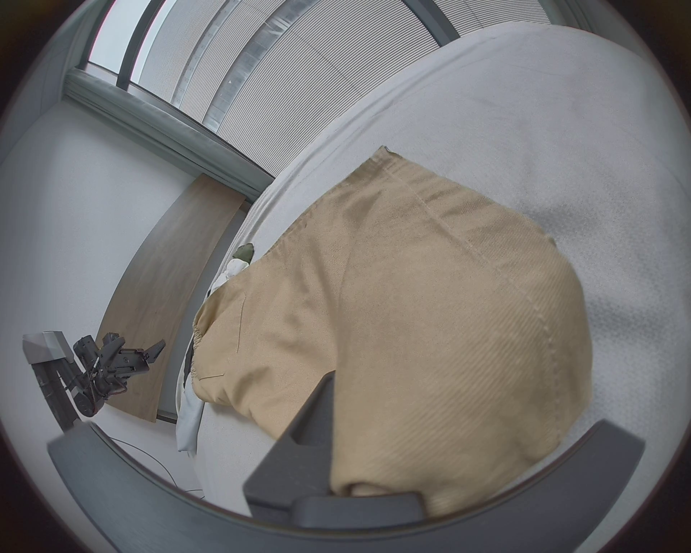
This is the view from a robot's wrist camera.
The range from the camera to the surface at [374, 183] is 0.20 meters.
Of the surface at [192, 146] and the surface at [283, 221], the one sitting further away is the surface at [192, 146].
The distance from the camera to the surface at [337, 253] is 0.19 meters.
Comparing the surface at [381, 122] with the surface at [238, 165], the object at greater depth is the surface at [238, 165].
Along the camera's viewing axis, the surface at [258, 141] is 0.99 meters out.
The Euclidean distance from the surface at [283, 221] to the surface at [258, 141] measures 1.08 meters.
